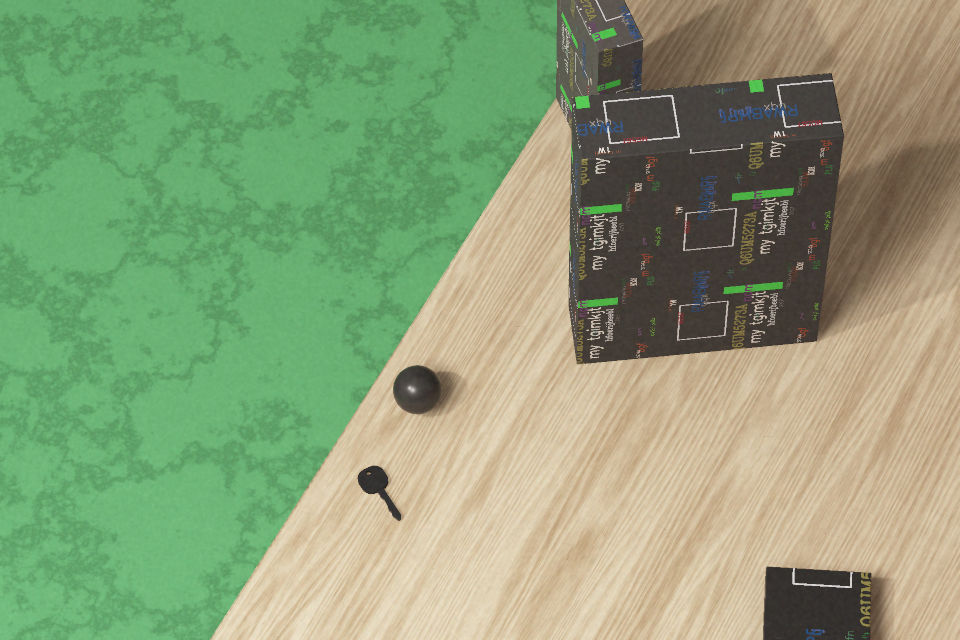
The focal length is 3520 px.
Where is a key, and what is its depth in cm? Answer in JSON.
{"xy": [377, 486], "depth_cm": 281.3}
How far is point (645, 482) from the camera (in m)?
2.816
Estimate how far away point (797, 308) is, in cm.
283.8
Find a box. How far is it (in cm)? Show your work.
Pixel: (701, 216)
Opposite edges: (570, 231), (834, 206)
Size in pixels = sqrt((834 - 570)**2 + (231 - 206)**2) = 265 px
Actual size ~ 20.5 cm
Distance from the camera = focal length * actual size / size in pixels = 3520 * 20.5 / 265 = 272.3 cm
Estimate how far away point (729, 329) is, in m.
2.854
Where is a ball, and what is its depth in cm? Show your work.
Pixel: (417, 389)
Opposite edges: (417, 365), (417, 414)
Size in pixels = 414 - 365 = 49 px
Actual size ~ 3.9 cm
Distance from the camera = focal length * actual size / size in pixels = 3520 * 3.9 / 49 = 280.2 cm
